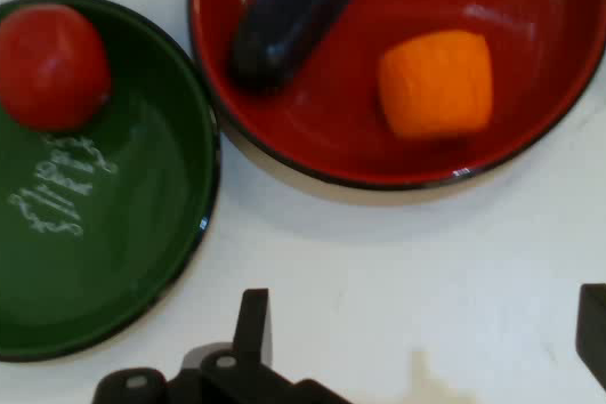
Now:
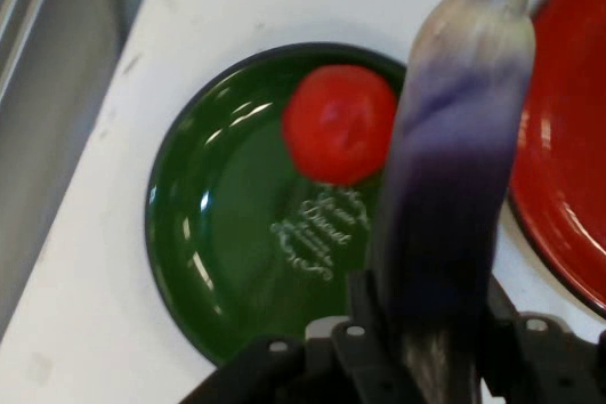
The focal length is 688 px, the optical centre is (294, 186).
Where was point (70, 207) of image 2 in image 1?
out of view
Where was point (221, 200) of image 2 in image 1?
out of view
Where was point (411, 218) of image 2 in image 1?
moved
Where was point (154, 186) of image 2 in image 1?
out of view
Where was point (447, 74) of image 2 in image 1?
out of view
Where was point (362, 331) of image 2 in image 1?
on the gripper
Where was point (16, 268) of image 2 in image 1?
out of view
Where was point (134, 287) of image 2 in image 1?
out of view
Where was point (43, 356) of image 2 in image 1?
out of view
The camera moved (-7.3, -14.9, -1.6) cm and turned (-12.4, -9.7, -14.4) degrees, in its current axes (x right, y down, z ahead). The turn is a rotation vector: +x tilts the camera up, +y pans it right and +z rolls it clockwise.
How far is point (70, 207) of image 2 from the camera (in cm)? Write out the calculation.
Match in image 1: out of view, so can't triangulate
Estimated depth ≈ 50.3 cm
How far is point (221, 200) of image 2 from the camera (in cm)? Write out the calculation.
Match in image 1: out of view, so can't triangulate
Estimated depth ≈ 46.8 cm
